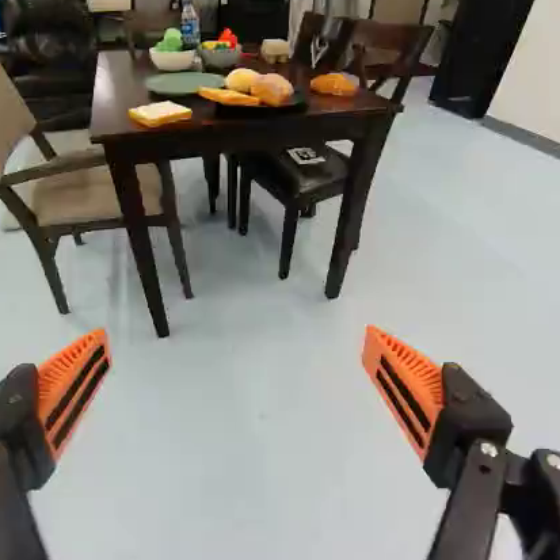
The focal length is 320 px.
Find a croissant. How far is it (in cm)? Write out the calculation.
Pixel: (335, 83)
Opposite edges: (311, 84), (358, 84)
Apparent span = 358 − 311 = 47 px
Real span ≈ 13.2 cm
Depth = focal length × real span ÷ apparent span = 320 × 13.2 ÷ 47 = 89.9 cm
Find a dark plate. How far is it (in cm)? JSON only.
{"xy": [298, 103], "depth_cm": 82.9}
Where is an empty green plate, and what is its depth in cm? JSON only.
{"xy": [186, 83], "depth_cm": 97.6}
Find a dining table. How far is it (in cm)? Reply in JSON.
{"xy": [113, 94], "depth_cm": 92.6}
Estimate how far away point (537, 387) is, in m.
1.02
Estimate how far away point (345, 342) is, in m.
1.16
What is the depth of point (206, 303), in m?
1.30
